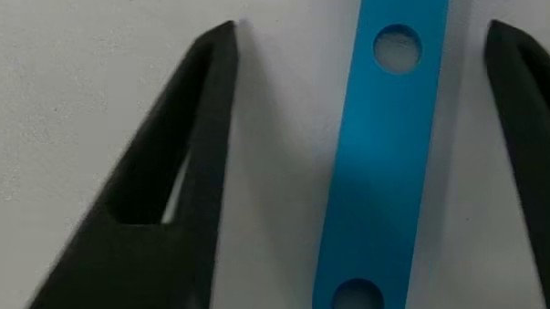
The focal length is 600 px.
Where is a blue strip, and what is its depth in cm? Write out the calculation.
Pixel: (391, 82)
Edge pixels: (351, 64), (440, 78)
Span in pixels = sqrt((440 - 351)^2 + (78 - 64)^2) = 90 px
Physical span ≈ 1.8 cm
Distance = focal length * physical span / span in pixels = 600 * 1.8 / 90 = 12.0 cm
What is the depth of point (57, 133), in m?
0.127
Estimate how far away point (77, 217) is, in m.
0.124
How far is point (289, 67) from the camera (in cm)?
12.9
